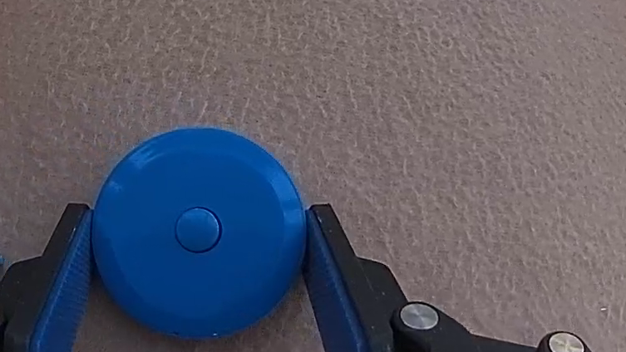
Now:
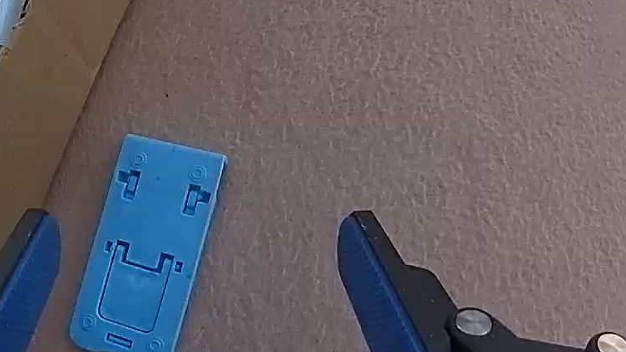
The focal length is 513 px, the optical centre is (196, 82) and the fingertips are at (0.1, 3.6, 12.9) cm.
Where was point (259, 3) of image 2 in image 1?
[47, 37]
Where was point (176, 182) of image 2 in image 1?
out of view
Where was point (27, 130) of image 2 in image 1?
out of view
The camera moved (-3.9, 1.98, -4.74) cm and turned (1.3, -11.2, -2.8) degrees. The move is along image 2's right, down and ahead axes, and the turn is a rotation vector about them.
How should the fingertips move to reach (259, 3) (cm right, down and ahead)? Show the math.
Same point in image 1: (47, 37)
Lens distortion: small
Without the rotation = (47, 37) rotated by (-1.3, 11.2, 2.8) degrees = (153, 46)
Shift in x = 153 - 259 = -106 px
Pixels from centre = 153 - 196 = -43 px
Depth = (focal length · move right - pixels from centre · move ahead) / shift = (513 · (-3.9) - (-43) · (-4.74)) / (-106) = (-2000.7 - 203.82) / (-106) = -2204.52 / (-106) = 20.8 cm
Right of the camera = (x - centre x) · depth / focal length = (259 - 196) · 20.8 / 513 = 2.6 cm
Down from the camera = (y - centre y) · depth / focal length = (3 - 82) · 20.8 / 513 = -3.2 cm
From the fingertips = (right, down, depth) - fingertips = (2.6, -3.2, 20.8) - (0.1, 3.6, 12.9) = (2.5, -6.8, 7.9) cm
Between the fingers? no
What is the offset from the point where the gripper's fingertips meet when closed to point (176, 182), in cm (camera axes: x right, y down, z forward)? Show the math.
Same point in image 1: out of view, so can't triangulate
Depth ≈ 16.7 cm
Right of the camera = (x - centre x) · depth / focal length = (176 - 196) · 16.7 / 513 = -0.7 cm
Down from the camera = (y - centre y) · depth / focal length = (182 - 82) · 16.7 / 513 = 3.3 cm
From the fingertips = (right, down, depth) - fingertips = (-0.7, 3.3, 16.7) - (0.1, 3.6, 12.9) = (-0.8, -0.3, 3.8) cm
Between the fingers? no
